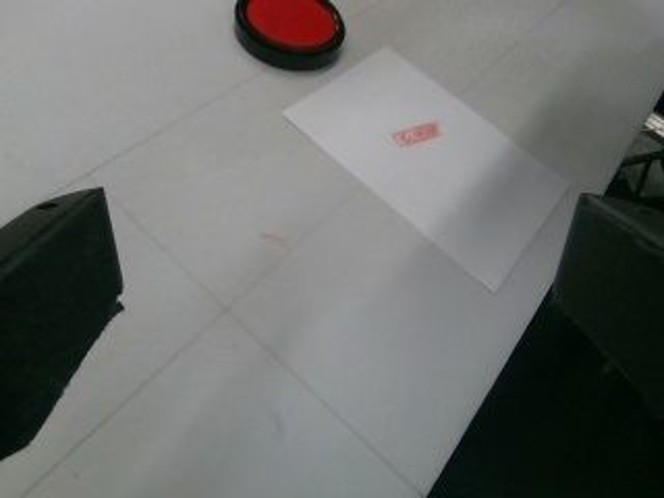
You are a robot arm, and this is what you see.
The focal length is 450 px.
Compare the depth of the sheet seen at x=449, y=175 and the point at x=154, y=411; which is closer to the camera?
the point at x=154, y=411
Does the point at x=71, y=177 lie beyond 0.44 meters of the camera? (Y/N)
N
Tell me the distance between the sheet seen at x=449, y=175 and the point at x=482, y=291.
0.072 meters
